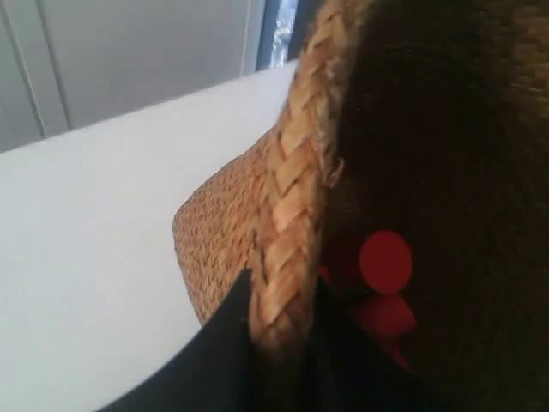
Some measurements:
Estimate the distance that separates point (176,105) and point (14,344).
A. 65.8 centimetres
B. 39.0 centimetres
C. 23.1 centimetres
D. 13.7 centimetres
B

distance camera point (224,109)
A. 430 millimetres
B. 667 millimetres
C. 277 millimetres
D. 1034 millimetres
B

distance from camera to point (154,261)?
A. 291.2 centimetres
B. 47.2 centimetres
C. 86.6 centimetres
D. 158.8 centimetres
B

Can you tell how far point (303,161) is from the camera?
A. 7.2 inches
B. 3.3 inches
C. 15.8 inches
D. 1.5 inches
B

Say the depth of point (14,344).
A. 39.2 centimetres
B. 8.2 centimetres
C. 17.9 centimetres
A

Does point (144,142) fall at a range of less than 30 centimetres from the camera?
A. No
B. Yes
A

